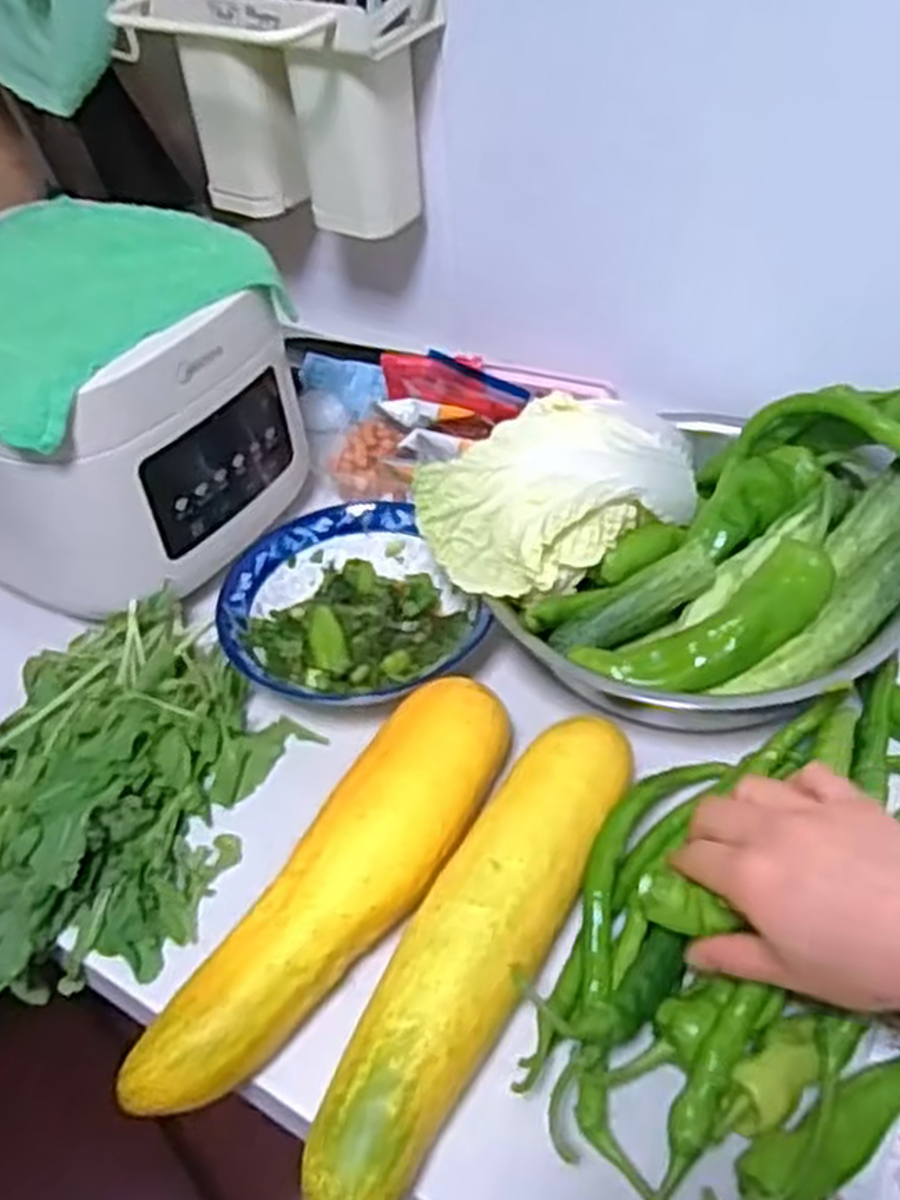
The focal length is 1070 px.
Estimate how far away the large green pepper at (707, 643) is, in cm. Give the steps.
Edges: (593, 672), (824, 551)
True size ≈ 14.4 cm
Size in pixels = √((824 − 593)² + (672 − 551)²) = 261 px
Depth = focal length × true size / size in pixels = 1070 × 14.4 / 261 = 59.0 cm
